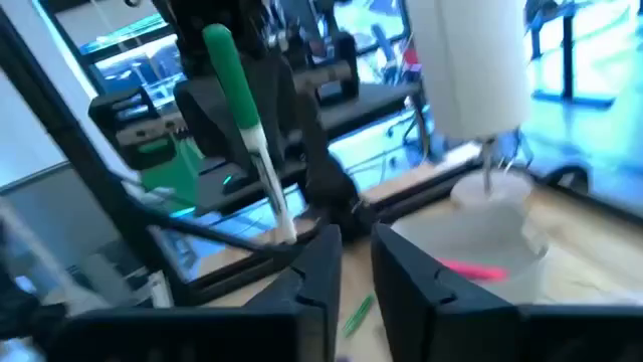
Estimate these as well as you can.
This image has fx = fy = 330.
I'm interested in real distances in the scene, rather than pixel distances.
### Straight-line distance, point (x=229, y=299) to point (x=529, y=192)? Answer in a sentence.
They're about 23.4 inches apart.

### Please determine how far apart point (x=609, y=48) and point (x=81, y=100) are. Answer in a sentence.
I get 203.2 inches.

### Q: distance between point (x=200, y=126) and point (x=611, y=289)? Answer in a sentence.
That's roughly 20.1 inches.

